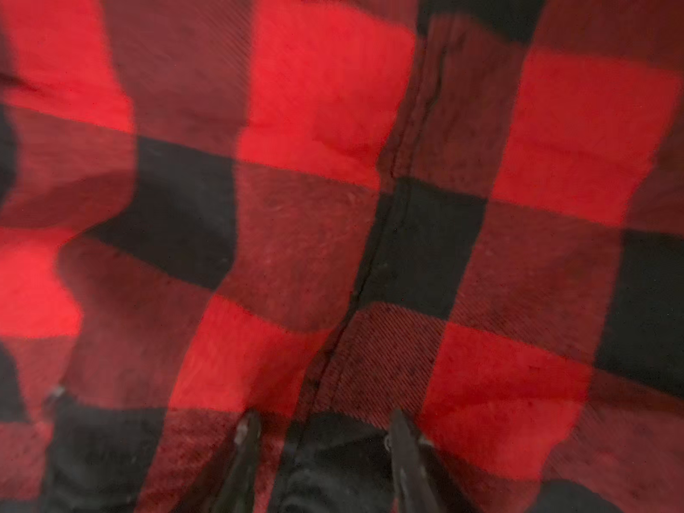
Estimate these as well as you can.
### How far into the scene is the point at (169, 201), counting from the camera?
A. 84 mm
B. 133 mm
A

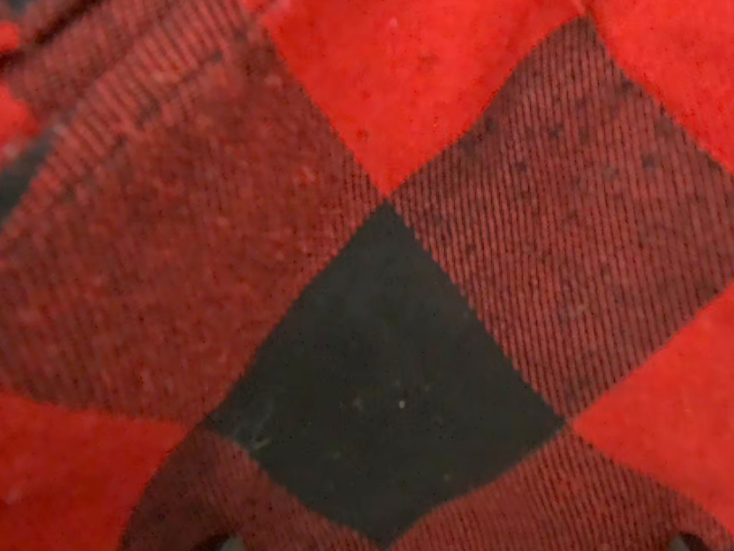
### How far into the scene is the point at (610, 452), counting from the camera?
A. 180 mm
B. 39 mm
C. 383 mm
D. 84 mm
D

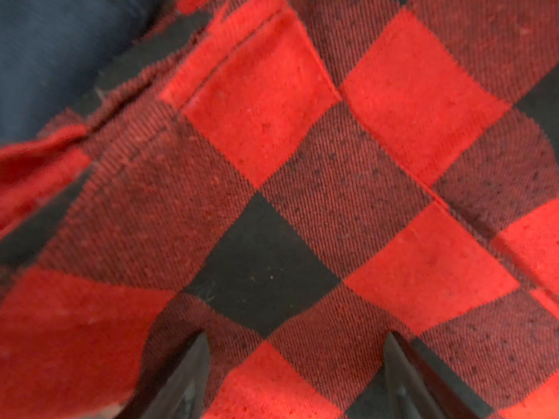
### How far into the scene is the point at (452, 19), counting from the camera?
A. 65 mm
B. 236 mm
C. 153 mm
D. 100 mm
A

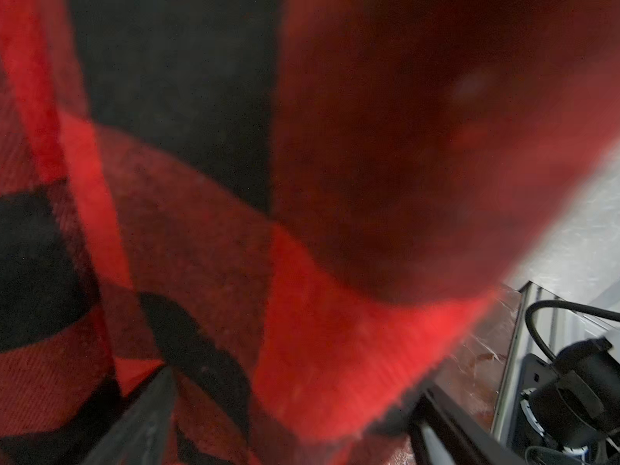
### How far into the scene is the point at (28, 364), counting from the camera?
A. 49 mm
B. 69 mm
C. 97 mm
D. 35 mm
B

